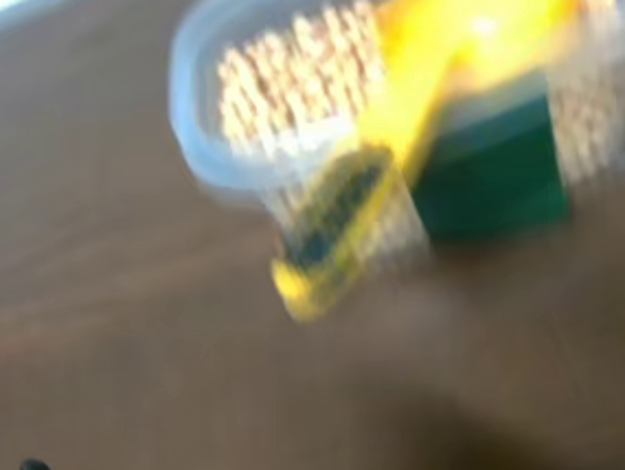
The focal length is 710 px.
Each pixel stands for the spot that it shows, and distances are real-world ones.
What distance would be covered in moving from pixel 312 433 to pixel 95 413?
8.7cm

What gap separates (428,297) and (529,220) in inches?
1.73

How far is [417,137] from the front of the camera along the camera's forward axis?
0.169 meters

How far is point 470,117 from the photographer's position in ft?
0.611

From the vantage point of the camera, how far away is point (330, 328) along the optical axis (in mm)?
246

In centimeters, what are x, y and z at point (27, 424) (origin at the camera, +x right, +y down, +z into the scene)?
(-10.3, 7.0, 27.1)

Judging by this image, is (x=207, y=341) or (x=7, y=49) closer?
(x=207, y=341)

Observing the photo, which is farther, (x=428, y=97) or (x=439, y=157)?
(x=439, y=157)

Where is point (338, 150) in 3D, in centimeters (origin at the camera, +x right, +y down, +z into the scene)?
(0.7, -2.0, 17.5)

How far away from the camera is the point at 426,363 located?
22.2 cm

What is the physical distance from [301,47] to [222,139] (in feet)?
0.200

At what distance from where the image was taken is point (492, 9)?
0.712ft

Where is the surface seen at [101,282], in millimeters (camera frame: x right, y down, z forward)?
(-86, 20, 309)

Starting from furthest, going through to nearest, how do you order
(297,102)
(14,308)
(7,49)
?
(7,49)
(14,308)
(297,102)

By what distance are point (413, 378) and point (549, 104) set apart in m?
0.092

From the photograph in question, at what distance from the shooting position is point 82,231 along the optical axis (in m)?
0.338

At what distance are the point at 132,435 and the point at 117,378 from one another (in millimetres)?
28

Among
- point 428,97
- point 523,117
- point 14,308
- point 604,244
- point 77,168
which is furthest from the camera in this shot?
point 77,168

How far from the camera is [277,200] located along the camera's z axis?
0.763 ft

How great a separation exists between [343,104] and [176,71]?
58 mm

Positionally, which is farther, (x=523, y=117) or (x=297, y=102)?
(x=297, y=102)

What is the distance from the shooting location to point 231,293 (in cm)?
27.5

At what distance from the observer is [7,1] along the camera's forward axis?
1.837 feet
